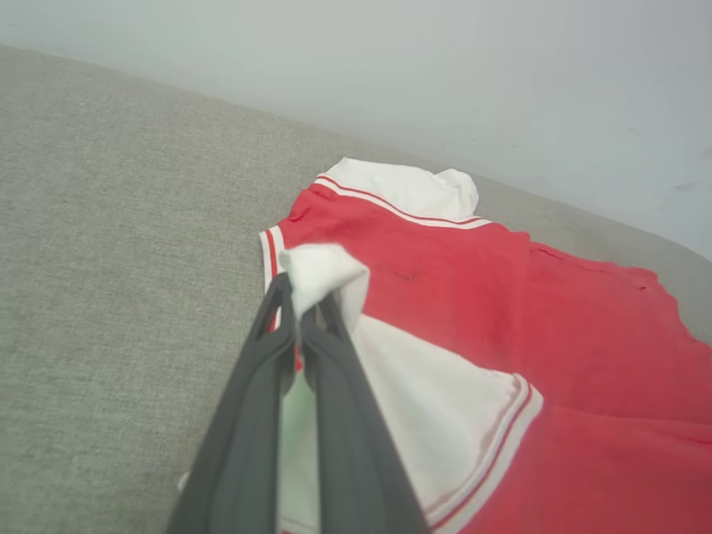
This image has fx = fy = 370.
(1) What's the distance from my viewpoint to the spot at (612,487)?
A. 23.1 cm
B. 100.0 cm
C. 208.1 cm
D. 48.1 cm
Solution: A
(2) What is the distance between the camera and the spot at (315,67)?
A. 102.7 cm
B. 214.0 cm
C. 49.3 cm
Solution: C
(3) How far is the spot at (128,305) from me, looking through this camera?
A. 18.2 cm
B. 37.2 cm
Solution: A
